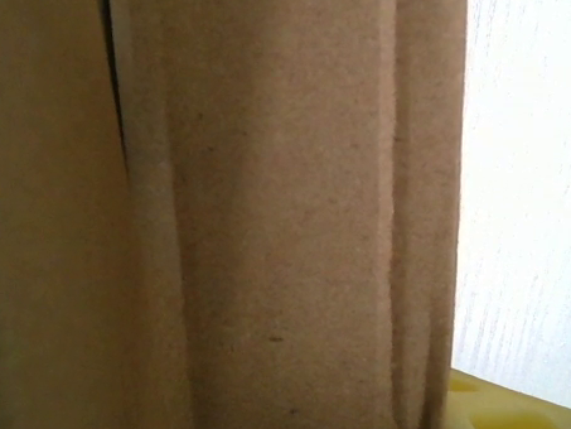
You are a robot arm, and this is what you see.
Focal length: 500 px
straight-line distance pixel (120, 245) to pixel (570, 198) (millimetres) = 152
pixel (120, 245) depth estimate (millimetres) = 62
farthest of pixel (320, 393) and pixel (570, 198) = pixel (570, 198)
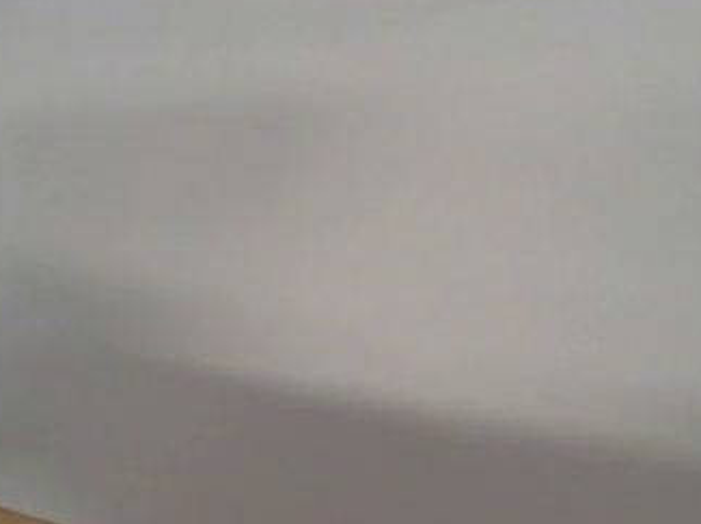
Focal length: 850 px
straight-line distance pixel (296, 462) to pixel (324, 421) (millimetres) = 13
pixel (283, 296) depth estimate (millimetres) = 259
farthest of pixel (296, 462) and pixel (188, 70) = pixel (188, 70)
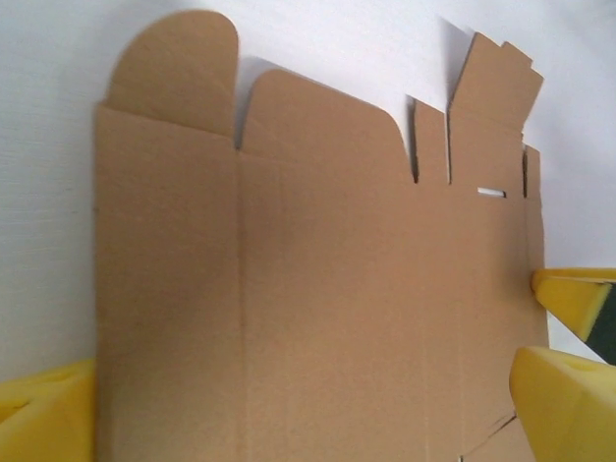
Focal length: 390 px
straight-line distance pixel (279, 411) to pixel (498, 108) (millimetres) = 232
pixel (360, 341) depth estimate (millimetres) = 155
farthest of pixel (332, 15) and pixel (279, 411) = pixel (332, 15)
